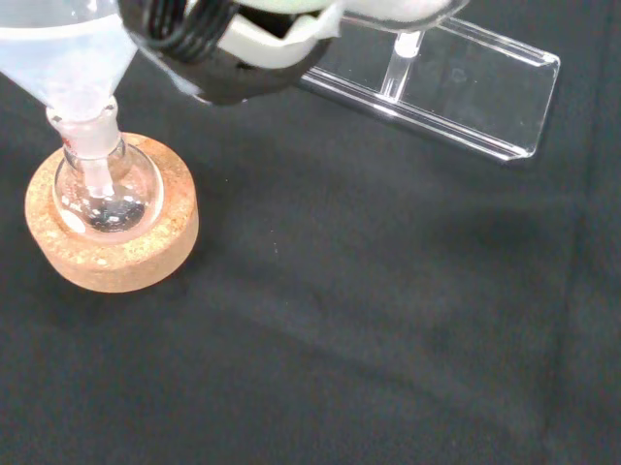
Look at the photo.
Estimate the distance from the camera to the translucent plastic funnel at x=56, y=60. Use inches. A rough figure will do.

7

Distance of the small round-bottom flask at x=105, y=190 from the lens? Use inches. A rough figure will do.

11

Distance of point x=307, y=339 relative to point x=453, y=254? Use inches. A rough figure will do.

4

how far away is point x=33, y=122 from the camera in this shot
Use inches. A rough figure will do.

13

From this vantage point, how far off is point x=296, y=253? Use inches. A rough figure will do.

12

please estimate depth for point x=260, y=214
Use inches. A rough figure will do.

13

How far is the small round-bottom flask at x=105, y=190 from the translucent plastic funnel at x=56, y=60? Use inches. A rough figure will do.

4

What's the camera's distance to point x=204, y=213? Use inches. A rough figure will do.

13

